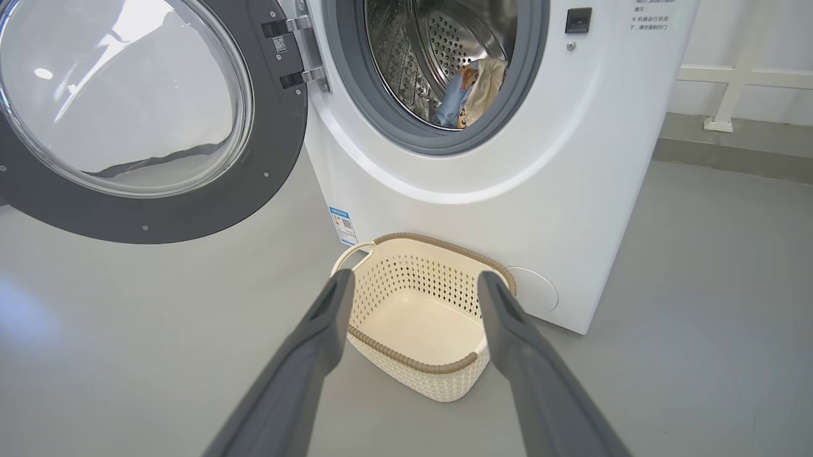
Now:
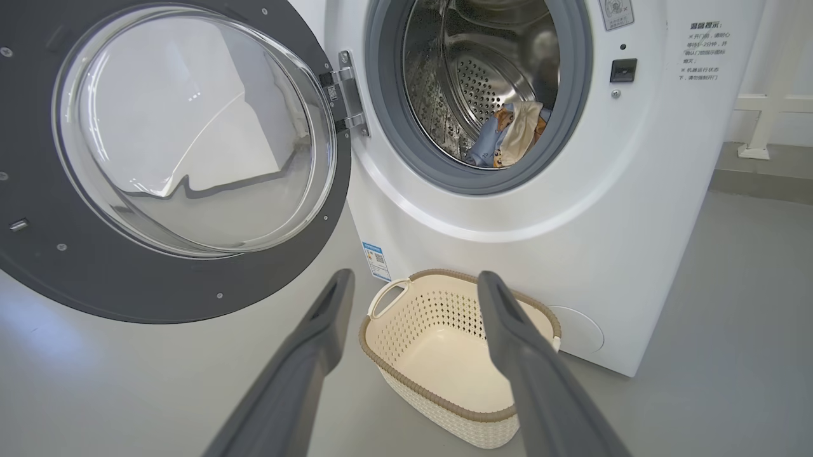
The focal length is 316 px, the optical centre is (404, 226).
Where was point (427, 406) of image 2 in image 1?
[384, 360]
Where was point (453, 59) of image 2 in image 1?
[424, 16]
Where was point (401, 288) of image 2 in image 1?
[365, 252]
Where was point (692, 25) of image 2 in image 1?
out of view
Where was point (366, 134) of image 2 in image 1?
[327, 90]
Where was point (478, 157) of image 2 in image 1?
[443, 117]
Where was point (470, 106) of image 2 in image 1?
[441, 67]
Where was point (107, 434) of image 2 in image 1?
[68, 397]
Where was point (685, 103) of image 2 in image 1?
[635, 55]
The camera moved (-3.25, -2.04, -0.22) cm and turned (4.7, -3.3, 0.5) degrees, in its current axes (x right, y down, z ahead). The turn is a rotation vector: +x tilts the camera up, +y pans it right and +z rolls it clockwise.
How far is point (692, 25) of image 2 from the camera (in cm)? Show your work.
In image 1: out of view, so can't triangulate
Estimated depth ≈ 24.1 cm
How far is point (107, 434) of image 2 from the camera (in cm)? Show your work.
In image 1: (68, 397)
Lens distortion: too large to triangulate
Estimated depth ≈ 54.8 cm
